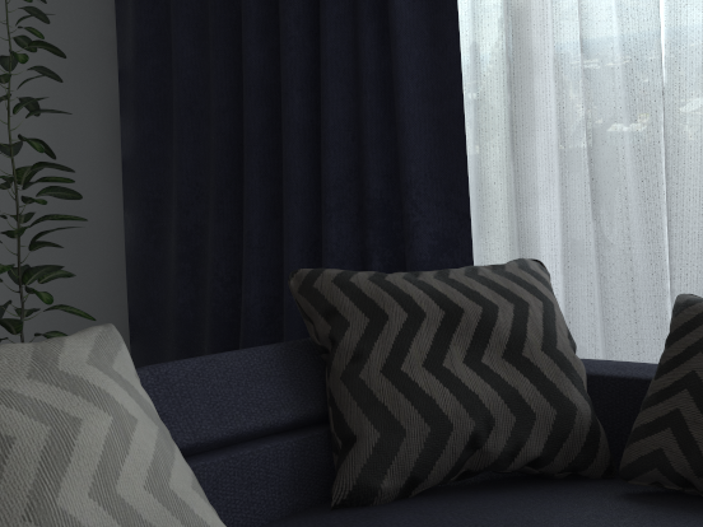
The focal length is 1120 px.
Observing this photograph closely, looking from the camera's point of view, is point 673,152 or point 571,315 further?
point 571,315

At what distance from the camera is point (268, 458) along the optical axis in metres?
2.07

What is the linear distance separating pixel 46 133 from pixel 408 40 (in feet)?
4.85

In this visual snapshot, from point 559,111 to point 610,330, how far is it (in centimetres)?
61

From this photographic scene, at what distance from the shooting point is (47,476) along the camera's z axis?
1483mm

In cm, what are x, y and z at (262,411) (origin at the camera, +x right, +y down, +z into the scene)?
(-16, 27, 210)

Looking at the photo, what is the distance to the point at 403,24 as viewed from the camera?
10.9 feet

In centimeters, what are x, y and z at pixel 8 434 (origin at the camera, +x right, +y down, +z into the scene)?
(-45, 22, 150)

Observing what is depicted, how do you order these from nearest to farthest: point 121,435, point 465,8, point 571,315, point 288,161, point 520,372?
point 121,435, point 520,372, point 571,315, point 465,8, point 288,161

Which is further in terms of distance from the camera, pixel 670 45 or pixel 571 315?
pixel 571 315

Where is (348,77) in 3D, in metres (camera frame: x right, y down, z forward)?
(-0.01, -0.59, 3.50)

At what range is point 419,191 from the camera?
3327 millimetres

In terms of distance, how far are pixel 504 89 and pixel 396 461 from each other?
4.92ft

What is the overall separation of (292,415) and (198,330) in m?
2.00

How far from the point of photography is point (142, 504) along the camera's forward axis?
1.56 meters

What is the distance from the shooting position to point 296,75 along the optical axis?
11.8 ft

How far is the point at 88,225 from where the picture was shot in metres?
4.19

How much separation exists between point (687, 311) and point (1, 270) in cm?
197

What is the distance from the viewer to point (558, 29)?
3.05 m

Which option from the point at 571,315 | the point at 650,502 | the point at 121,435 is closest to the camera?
the point at 121,435

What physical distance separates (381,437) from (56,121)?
245 centimetres

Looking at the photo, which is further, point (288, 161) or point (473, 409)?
point (288, 161)

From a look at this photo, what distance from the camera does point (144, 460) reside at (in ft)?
5.28
